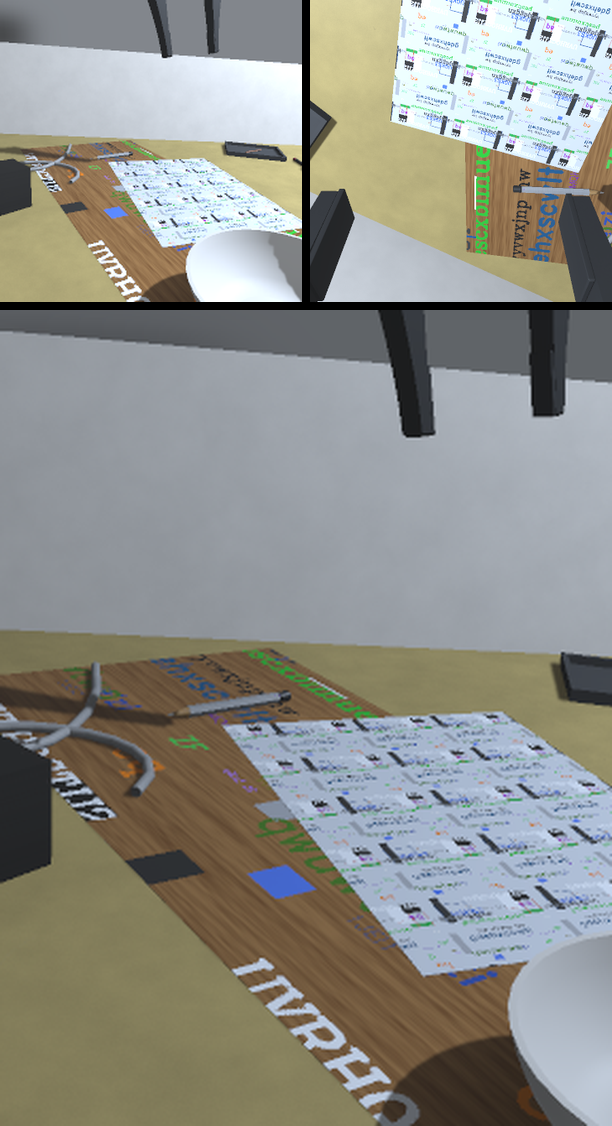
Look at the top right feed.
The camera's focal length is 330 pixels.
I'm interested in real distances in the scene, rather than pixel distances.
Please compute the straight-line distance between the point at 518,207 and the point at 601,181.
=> 98 millimeters
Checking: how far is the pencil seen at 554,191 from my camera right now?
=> 360 millimeters
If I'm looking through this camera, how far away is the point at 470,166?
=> 373 millimeters
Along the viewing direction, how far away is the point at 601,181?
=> 351 millimeters
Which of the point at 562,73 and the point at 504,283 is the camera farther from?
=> the point at 504,283
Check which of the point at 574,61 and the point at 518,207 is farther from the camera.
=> the point at 518,207
